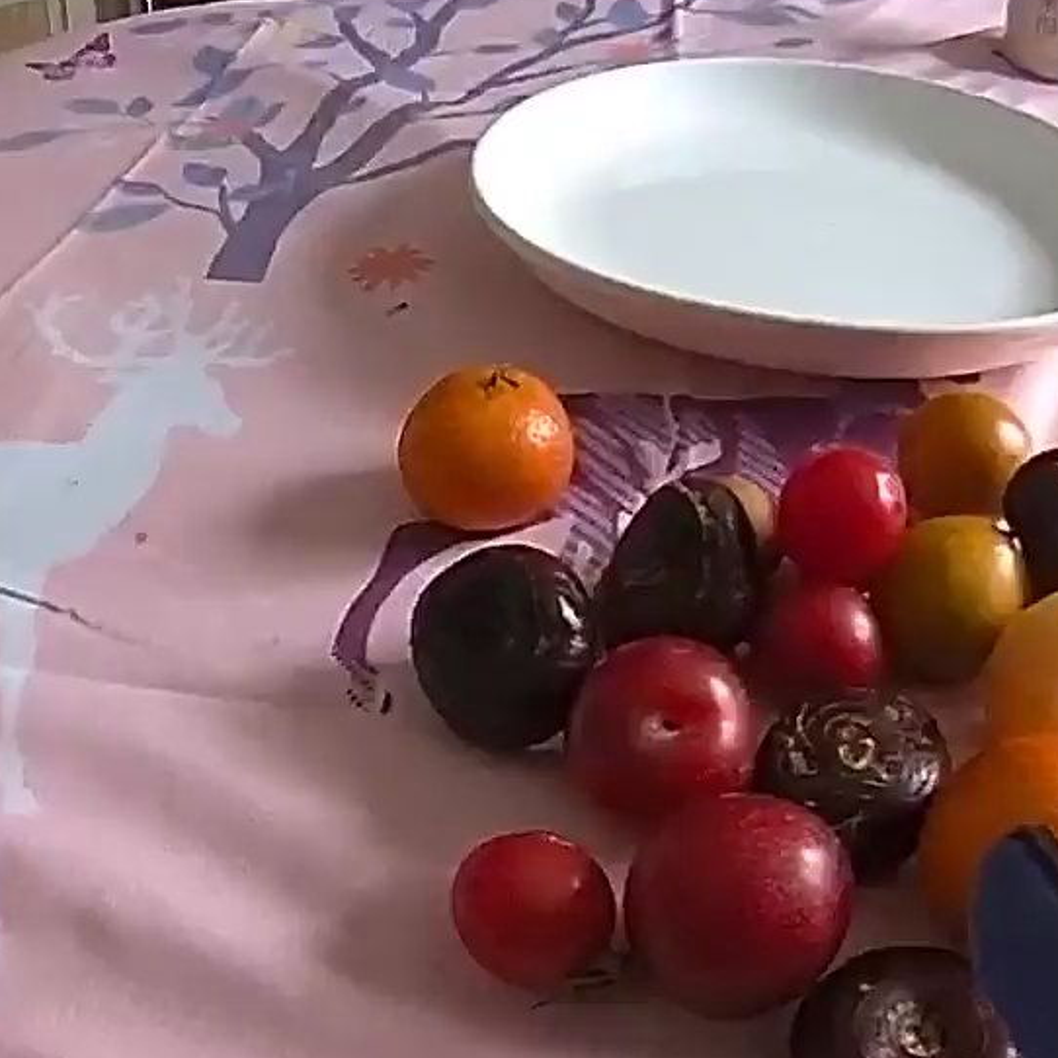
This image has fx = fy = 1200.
Operator: If a robot asked for the rightmost of the dark passion fruit at (496, 635) and the red tomato at (844, 502) picked the dark passion fruit at (496, 635), did it make a mistake?
Robot: yes
Operator: If the picture were rotated 90 degrees to the left, would the dark passion fruit at (496, 635) sit below or above the red tomato at (844, 502)?
Robot: below
